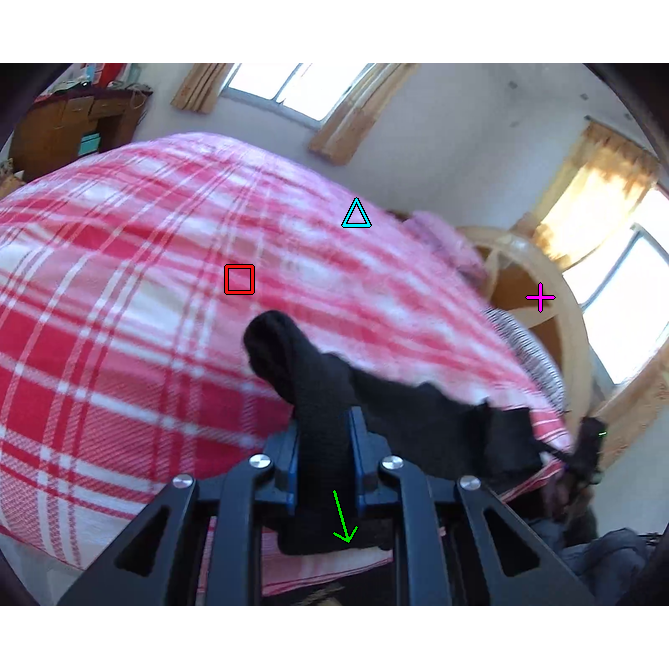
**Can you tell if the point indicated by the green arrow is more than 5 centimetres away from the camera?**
Yep

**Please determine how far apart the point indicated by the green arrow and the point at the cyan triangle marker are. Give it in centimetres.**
102.2

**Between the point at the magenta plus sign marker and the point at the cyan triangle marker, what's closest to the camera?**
point at the cyan triangle marker

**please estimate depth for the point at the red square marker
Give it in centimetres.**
24.6

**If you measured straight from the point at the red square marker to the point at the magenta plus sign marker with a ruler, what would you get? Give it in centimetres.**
159.8

